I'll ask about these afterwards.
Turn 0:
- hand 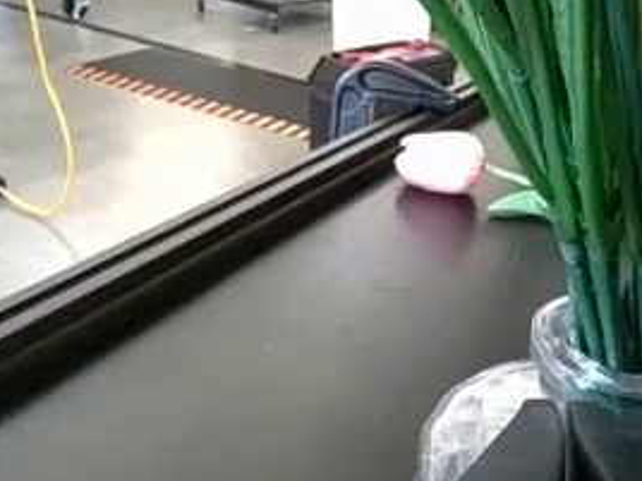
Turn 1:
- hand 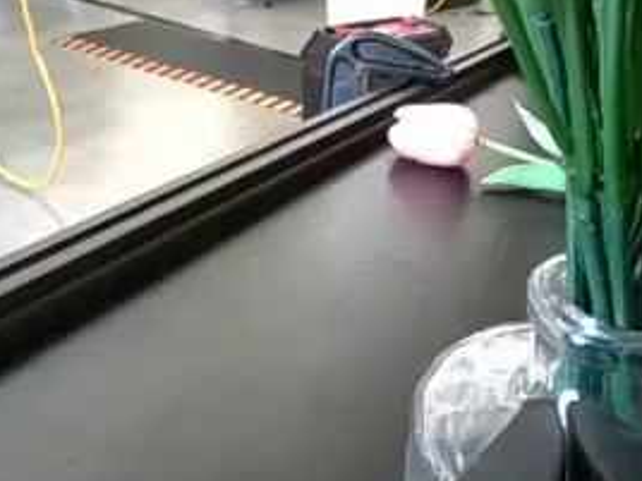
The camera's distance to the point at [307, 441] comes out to 243 mm.
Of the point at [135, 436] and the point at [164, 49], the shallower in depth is the point at [135, 436].
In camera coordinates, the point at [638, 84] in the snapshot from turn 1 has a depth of 94 mm.
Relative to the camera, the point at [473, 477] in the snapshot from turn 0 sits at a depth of 76 mm.
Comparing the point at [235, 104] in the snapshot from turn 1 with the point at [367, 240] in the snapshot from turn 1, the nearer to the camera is the point at [367, 240] in the snapshot from turn 1.
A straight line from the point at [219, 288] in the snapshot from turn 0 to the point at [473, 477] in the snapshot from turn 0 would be 272 mm long.
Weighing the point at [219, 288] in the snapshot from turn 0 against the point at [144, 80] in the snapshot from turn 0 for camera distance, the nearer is the point at [219, 288] in the snapshot from turn 0.
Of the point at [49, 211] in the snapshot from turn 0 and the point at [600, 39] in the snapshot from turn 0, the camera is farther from the point at [49, 211] in the snapshot from turn 0.
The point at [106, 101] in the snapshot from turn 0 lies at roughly 3128 mm from the camera.
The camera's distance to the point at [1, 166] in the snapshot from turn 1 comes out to 2418 mm.
